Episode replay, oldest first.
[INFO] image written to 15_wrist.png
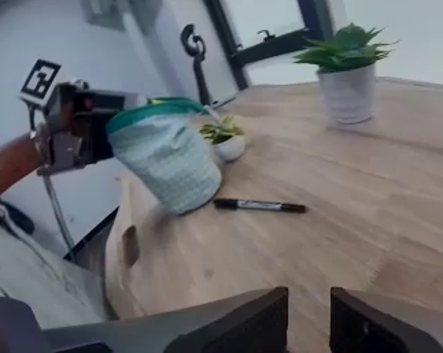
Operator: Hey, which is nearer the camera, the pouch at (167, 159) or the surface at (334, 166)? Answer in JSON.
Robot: {"estimate": "surface at (334, 166)"}
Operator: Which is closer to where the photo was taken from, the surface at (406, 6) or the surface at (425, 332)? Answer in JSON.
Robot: {"estimate": "surface at (425, 332)"}
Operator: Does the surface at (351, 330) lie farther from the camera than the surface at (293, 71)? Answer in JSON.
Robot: {"estimate": false}
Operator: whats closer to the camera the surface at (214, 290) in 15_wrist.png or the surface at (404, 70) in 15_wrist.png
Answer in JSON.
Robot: {"estimate": "surface at (214, 290) in 15_wrist.png"}
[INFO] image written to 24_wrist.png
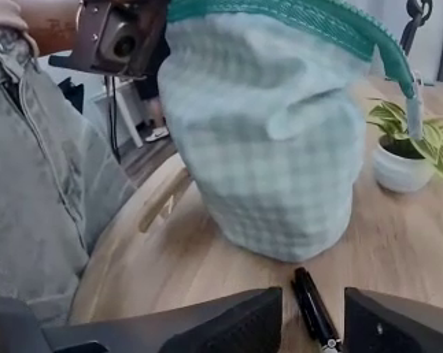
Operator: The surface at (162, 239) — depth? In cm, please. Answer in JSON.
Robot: {"estimate_cm": 19.3}
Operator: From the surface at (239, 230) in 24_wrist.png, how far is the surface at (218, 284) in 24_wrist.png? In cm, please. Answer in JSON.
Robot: {"estimate_cm": 4.2}
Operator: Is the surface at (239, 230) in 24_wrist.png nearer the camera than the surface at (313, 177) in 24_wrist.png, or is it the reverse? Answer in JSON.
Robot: {"estimate": "surface at (313, 177) in 24_wrist.png"}
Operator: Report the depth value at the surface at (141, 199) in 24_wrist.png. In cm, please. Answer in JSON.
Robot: {"estimate_cm": 26.2}
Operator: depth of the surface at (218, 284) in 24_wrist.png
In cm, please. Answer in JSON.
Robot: {"estimate_cm": 13.6}
